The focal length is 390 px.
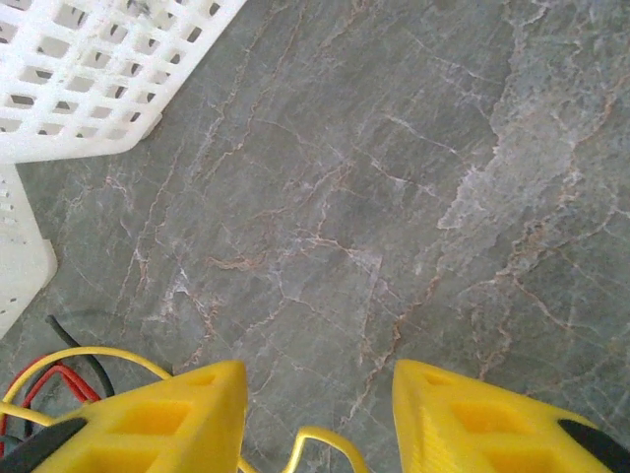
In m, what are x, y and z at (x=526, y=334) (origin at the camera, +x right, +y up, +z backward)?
(0.056, -0.027, -0.103)

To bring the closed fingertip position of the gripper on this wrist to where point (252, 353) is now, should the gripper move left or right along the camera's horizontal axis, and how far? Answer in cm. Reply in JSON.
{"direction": "left", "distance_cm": 2.6}

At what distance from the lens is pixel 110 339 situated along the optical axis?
190 mm

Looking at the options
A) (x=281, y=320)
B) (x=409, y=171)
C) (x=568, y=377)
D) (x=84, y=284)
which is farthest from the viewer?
(x=84, y=284)

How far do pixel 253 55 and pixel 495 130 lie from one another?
96 mm

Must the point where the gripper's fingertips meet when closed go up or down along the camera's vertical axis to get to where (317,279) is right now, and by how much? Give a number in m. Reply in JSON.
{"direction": "up", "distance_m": 0.019}

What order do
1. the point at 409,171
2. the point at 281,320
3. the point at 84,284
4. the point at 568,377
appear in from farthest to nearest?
the point at 84,284 > the point at 281,320 > the point at 409,171 > the point at 568,377

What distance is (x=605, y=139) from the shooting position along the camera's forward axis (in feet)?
0.31

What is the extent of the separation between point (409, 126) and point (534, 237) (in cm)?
4.9

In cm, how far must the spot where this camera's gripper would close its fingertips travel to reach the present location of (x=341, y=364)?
3.7

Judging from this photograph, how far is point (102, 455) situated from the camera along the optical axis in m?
0.06

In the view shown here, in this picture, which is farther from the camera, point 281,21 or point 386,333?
point 281,21

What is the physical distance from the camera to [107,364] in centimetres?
19.0

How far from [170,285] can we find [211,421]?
4.48 inches

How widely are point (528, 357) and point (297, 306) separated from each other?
0.240 ft

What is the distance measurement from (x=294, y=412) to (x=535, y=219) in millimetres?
101

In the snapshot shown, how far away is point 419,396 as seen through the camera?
2.85 inches

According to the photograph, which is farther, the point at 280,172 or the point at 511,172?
the point at 280,172

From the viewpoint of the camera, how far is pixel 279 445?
0.14 m

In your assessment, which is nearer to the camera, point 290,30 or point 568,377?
point 568,377

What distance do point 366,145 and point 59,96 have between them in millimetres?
99

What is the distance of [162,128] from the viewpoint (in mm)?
175

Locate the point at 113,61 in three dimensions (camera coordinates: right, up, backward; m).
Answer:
(-0.067, 0.056, -0.124)

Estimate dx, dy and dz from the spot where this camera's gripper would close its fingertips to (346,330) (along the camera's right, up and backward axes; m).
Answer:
(0.009, 0.003, -0.035)

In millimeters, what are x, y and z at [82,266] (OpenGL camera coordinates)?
(-126, -18, -203)

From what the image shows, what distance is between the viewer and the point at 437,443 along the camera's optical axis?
62 mm

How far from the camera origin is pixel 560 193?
0.10 m
